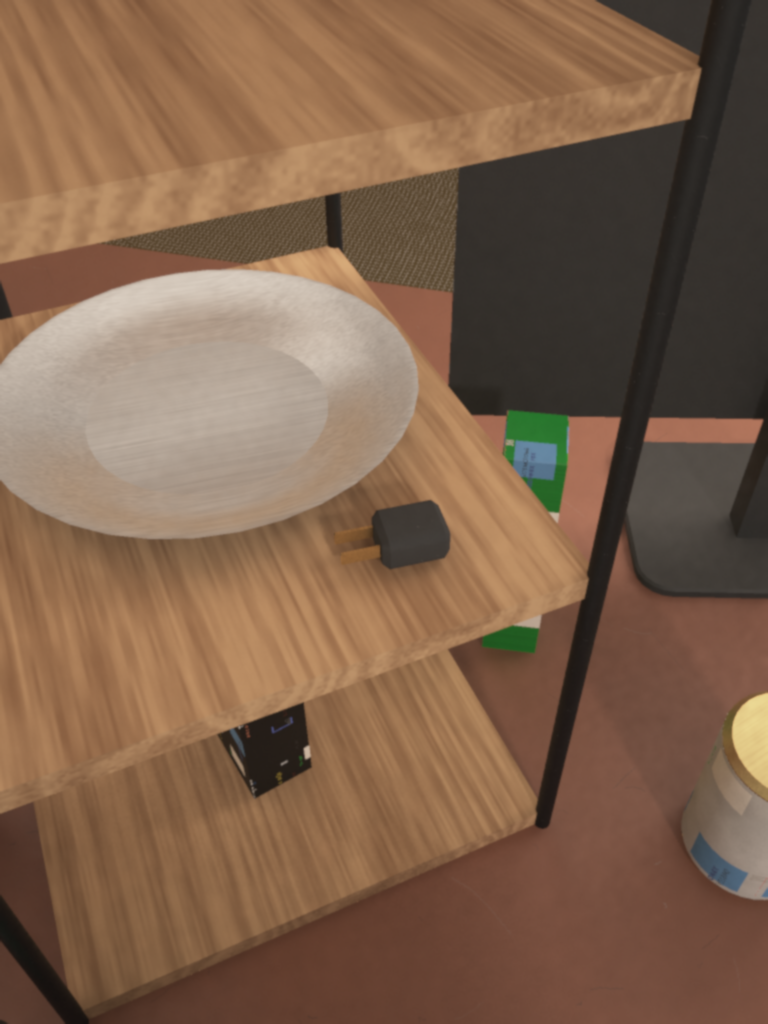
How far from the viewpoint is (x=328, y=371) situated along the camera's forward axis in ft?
1.681

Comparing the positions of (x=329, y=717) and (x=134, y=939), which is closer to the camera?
(x=134, y=939)

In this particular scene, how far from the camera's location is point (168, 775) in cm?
58.7

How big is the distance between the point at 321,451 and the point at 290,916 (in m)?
0.264

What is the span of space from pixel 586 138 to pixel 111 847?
474 mm

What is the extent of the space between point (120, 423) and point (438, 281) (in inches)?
88.40

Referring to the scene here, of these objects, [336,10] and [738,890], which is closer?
[336,10]

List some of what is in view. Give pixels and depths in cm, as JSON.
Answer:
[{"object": "plug", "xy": [401, 536], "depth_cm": 40.7}]

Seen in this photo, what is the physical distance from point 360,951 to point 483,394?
0.372 m

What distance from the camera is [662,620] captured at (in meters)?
0.687

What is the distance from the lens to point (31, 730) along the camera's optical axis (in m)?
0.362

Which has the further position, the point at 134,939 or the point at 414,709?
the point at 414,709

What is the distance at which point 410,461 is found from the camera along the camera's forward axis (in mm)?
469

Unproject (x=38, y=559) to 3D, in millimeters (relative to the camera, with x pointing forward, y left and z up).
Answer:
(425, 157, -22)

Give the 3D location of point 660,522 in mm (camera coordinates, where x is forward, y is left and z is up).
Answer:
(744, -219, -8)

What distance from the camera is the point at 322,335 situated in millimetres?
528

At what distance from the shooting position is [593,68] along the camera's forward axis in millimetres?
261

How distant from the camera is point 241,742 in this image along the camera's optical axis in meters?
0.529
